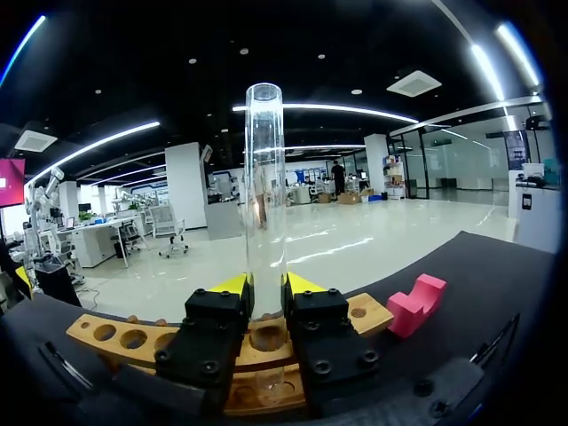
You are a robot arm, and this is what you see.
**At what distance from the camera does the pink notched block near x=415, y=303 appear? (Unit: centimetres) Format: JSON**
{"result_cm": 13}

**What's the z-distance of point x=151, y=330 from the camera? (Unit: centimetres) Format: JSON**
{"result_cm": 8}

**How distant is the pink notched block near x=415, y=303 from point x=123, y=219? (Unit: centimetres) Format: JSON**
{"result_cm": 387}

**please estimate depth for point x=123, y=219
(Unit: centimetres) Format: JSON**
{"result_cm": 267}

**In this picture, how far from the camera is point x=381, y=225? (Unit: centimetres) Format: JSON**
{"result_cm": 307}

